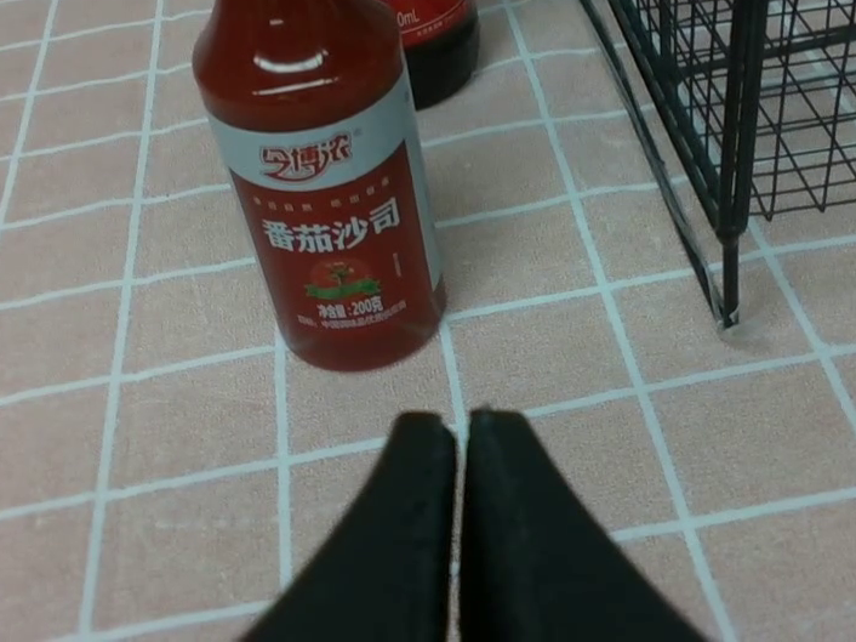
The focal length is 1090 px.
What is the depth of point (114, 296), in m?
0.342
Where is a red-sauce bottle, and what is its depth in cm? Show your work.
Pixel: (300, 55)
Edge pixels: (197, 86), (400, 44)
Size in pixels = √((400 - 197)² + (86 - 44)²) = 207 px
True size ≈ 4.8 cm
Distance = focal length · true size / size in pixels = 1090 · 4.8 / 207 = 25.3 cm
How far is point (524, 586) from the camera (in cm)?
8.0
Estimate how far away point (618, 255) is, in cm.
32.8
